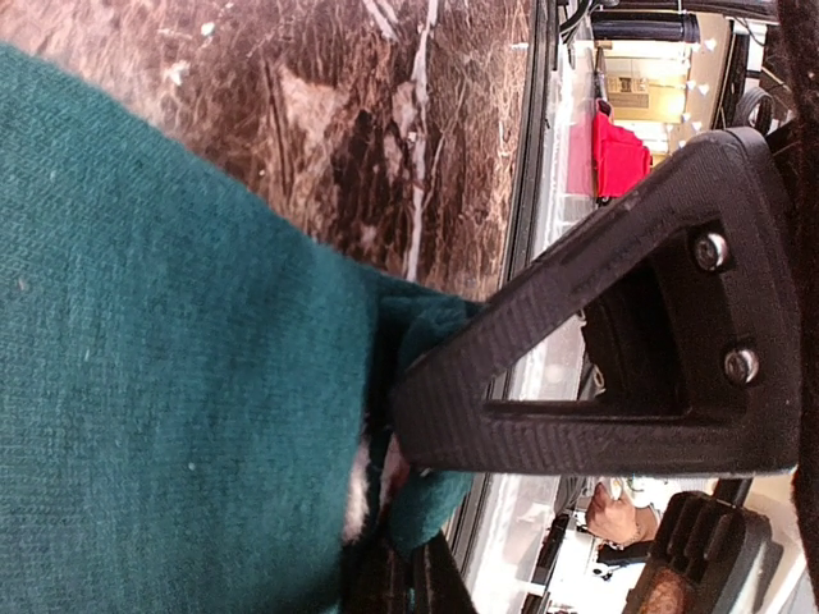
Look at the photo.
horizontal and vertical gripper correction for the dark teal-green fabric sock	left 3 centimetres, up 6 centimetres
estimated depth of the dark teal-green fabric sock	5 centimetres
